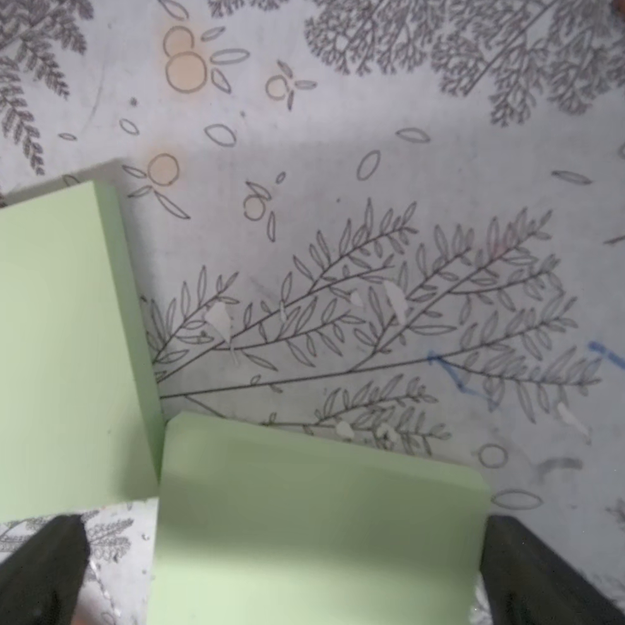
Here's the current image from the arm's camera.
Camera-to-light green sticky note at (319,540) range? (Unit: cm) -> The distance from the camera to the light green sticky note at (319,540) is 9.5cm.
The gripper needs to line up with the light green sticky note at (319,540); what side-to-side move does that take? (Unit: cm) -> Relative to the jaws, the side-to-side position of the light green sticky note at (319,540) is 0.8cm right.
